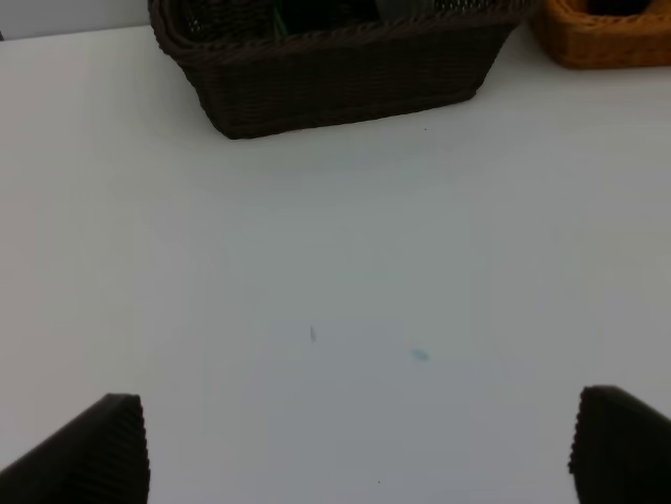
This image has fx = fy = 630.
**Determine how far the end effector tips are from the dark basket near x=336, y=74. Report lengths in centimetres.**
41.7

